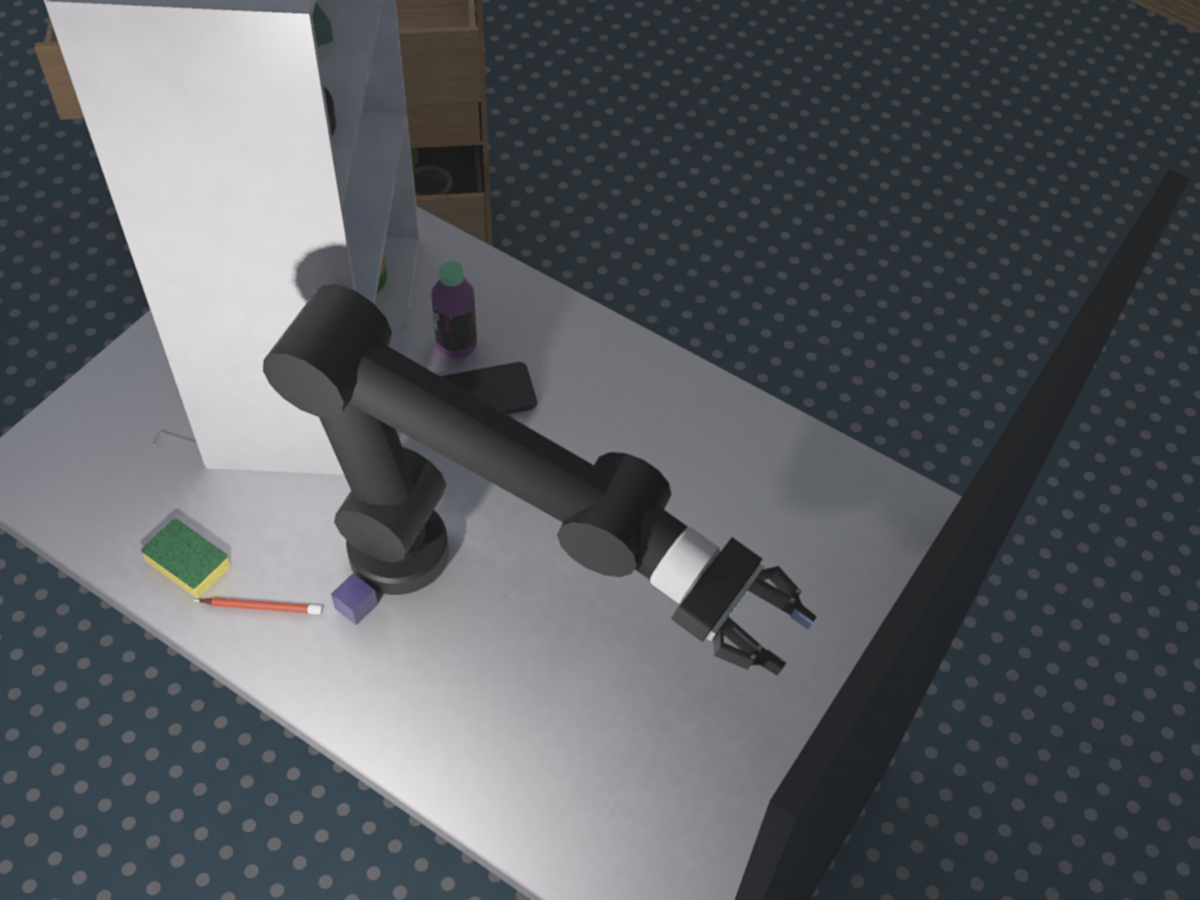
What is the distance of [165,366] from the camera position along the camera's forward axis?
1.798m

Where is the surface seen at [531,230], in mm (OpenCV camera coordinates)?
(-148, -475, 3017)

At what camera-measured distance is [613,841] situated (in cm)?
145.6

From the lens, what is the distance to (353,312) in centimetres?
135.0

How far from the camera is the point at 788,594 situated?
4.825 feet

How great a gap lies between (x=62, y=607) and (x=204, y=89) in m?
1.486

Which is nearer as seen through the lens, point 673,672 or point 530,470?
point 530,470

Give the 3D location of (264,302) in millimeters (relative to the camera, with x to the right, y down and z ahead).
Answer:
(-350, -154, 1454)

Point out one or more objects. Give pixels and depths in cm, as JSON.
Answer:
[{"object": "bottle", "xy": [454, 312], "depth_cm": 174.9}, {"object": "sponge", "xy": [186, 557], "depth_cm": 160.5}]

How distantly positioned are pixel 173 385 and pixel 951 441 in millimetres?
1554

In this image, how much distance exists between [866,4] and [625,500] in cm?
247.8

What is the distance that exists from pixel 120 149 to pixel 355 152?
17.71 inches

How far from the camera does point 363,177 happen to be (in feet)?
5.511

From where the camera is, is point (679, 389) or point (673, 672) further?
point (679, 389)

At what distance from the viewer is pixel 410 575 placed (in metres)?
1.591

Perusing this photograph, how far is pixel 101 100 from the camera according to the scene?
1.240 metres

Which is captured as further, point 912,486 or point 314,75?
point 912,486

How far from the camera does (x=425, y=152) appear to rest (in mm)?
2902
